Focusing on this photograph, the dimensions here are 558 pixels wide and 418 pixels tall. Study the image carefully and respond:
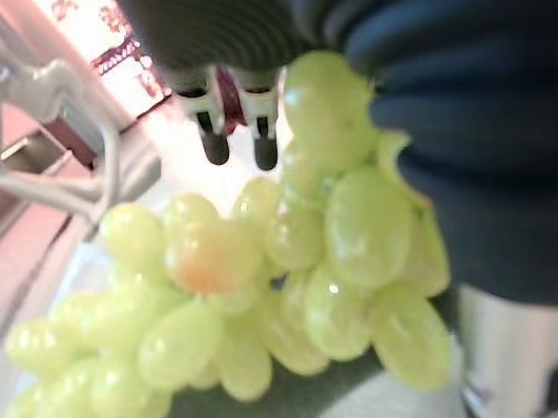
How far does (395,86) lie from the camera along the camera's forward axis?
53 mm

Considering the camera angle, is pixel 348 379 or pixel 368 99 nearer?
pixel 368 99

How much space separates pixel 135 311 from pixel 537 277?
0.337ft

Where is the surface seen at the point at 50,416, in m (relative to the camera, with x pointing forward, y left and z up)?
(0.115, 0.083, -0.075)

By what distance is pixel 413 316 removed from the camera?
8.0 cm

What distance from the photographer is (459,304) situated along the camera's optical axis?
0.060 meters

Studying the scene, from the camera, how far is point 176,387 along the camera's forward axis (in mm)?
101

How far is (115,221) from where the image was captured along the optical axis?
11.2cm

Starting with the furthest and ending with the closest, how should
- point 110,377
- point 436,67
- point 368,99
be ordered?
point 110,377, point 368,99, point 436,67

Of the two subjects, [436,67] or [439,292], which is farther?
[439,292]

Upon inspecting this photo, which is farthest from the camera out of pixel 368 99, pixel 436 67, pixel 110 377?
pixel 110 377

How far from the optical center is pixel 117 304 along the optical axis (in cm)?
10.4

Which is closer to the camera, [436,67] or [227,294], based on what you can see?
[436,67]

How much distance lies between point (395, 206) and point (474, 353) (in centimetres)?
3.5

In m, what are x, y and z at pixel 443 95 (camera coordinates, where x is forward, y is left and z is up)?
(0.047, -0.024, 0.016)

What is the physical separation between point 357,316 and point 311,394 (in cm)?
6.4

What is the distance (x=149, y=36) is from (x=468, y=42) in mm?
68

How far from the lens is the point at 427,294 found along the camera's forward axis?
0.291 ft

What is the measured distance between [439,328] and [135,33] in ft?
0.332

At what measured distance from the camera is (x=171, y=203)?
12.4 cm

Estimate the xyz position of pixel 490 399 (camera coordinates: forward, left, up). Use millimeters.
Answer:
(60, -41, -37)

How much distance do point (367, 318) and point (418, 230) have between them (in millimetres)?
27

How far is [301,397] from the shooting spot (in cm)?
12.9
